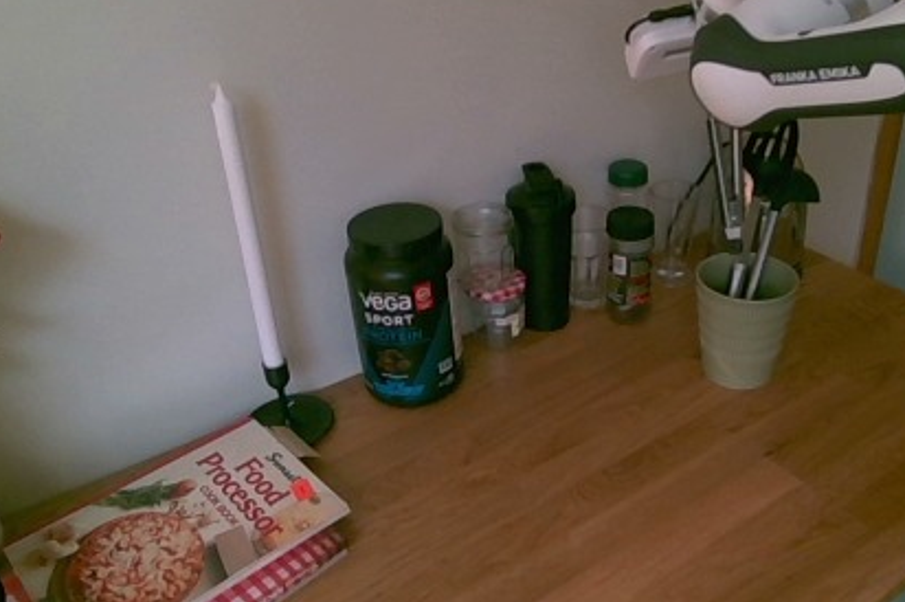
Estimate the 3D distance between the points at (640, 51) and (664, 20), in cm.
3.8
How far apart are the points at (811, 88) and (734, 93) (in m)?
0.073
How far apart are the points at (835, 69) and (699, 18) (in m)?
0.253
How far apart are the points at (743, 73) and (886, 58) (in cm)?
12.8
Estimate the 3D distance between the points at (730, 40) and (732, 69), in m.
0.022
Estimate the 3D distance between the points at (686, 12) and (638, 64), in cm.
7.3
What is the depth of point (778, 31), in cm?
66.7
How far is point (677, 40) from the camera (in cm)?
84.1
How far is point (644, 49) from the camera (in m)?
0.846
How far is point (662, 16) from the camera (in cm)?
82.3
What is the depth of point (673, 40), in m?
0.840
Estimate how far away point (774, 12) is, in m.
0.676
